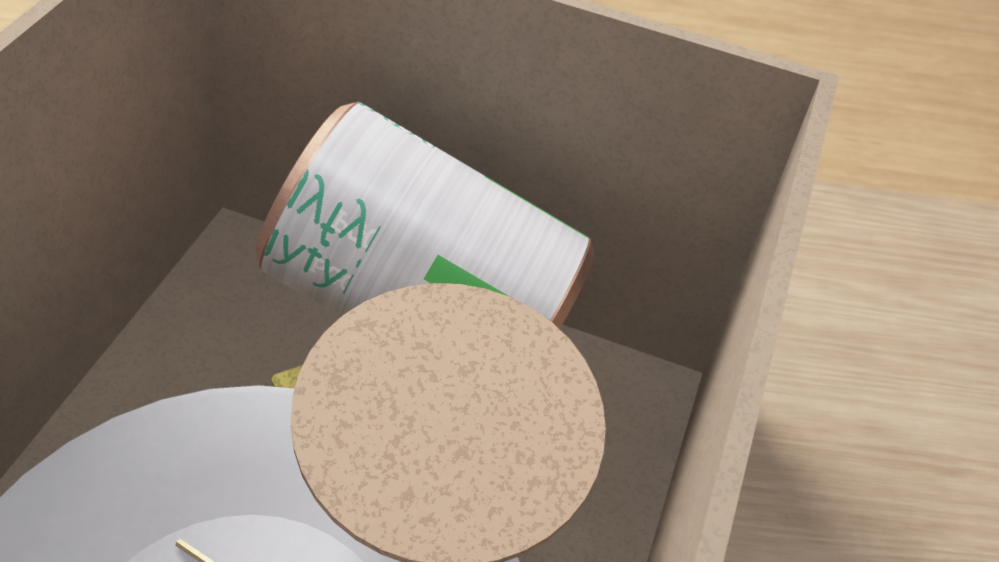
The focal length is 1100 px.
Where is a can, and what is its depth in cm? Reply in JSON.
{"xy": [410, 224], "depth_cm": 38.7}
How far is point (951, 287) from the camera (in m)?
0.575
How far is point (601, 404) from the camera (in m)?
0.365
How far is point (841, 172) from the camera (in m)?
1.738
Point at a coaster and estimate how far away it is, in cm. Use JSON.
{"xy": [447, 425], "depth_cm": 35.3}
